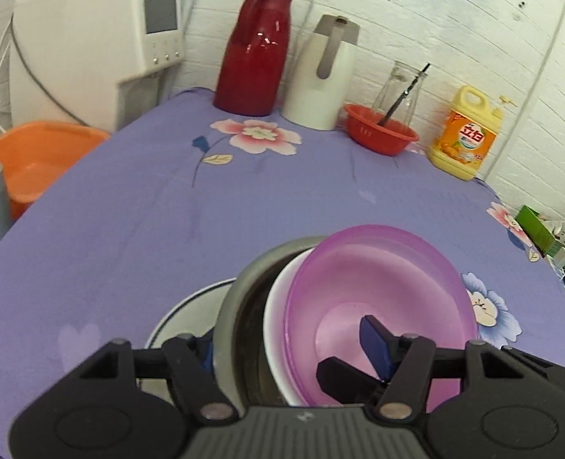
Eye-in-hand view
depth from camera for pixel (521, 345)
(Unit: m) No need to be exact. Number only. 0.27
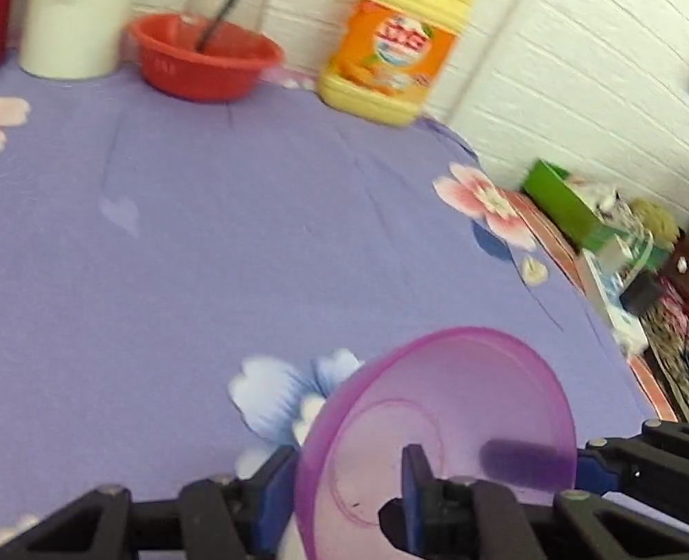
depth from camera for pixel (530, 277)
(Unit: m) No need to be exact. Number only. 0.50
